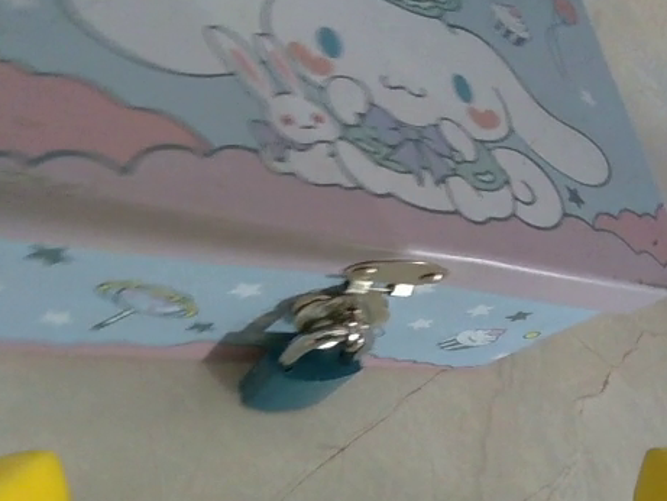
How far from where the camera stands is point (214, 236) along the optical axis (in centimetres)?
9.0

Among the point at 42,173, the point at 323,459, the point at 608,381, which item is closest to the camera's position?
the point at 42,173

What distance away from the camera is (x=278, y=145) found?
97mm

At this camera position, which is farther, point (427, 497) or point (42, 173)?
point (427, 497)

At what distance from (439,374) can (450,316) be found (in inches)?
2.07

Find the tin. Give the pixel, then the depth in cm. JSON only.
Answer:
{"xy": [326, 91], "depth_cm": 10.8}

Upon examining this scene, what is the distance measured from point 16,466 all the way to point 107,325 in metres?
0.042

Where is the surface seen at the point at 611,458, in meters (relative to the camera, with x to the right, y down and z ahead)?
(0.104, 0.077, 0.206)

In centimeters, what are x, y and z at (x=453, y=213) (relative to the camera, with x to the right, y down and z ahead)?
(2.4, -0.7, 11.1)

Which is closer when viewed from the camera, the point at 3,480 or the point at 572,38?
the point at 3,480

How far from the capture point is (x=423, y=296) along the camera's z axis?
124mm

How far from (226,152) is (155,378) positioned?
0.075 meters

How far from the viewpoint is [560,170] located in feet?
0.446

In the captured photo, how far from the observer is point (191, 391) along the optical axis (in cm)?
14.5

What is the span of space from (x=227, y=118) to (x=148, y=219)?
0.022m

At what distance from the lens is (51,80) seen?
0.083 m

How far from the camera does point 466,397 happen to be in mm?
187

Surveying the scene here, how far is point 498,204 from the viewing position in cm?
11.9
